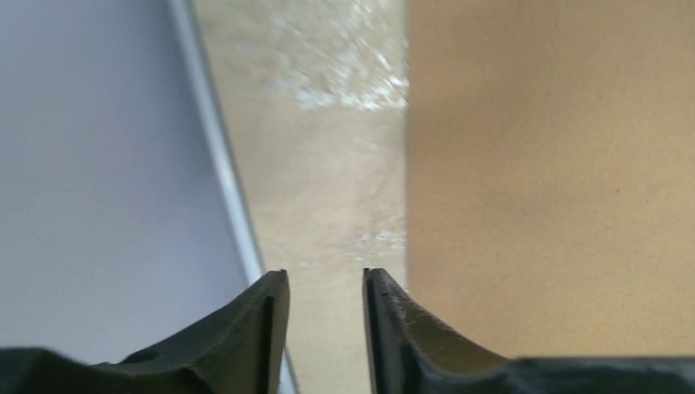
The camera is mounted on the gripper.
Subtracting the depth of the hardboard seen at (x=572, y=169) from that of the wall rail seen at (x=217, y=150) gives 6 centimetres.
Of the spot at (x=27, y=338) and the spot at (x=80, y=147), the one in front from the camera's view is the spot at (x=27, y=338).
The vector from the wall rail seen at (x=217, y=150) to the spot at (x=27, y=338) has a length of 15 centimetres.
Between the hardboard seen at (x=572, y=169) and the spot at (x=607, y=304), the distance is 8 centimetres.
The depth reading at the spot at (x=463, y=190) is 23 centimetres.
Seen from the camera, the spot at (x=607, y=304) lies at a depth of 22 centimetres.
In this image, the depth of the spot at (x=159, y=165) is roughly 26 centimetres.
